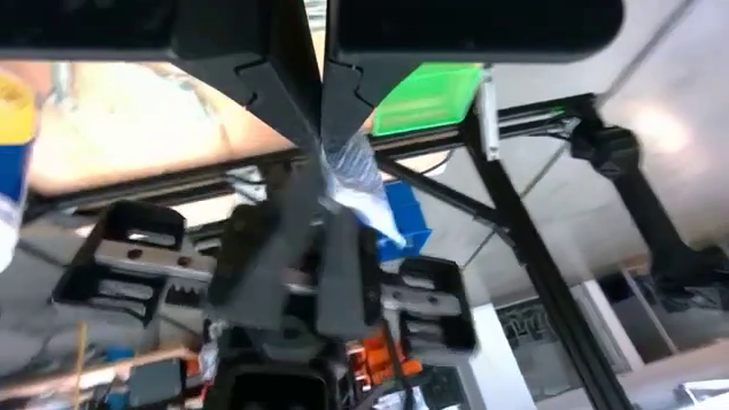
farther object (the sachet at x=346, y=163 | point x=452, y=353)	Point x=452, y=353
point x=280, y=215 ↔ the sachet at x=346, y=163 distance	0.04 meters
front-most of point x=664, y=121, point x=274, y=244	Point x=274, y=244
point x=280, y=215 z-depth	0.14 meters
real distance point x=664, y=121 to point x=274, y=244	3.47 meters
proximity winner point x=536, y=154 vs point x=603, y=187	Point x=536, y=154
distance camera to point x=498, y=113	0.70 meters
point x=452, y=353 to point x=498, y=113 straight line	0.61 meters
